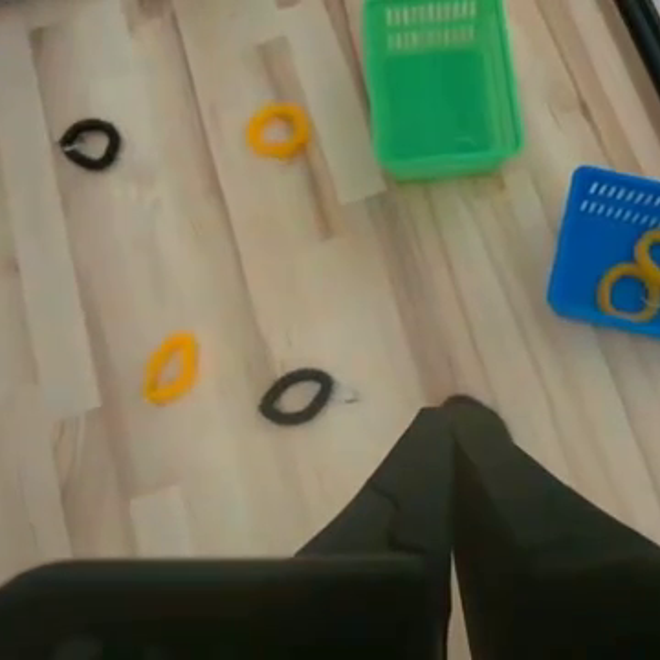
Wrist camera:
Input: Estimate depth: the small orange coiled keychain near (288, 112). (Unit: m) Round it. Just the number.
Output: 0.52
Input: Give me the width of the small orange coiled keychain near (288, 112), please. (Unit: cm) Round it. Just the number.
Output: 6
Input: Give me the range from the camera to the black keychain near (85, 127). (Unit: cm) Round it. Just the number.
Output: 53
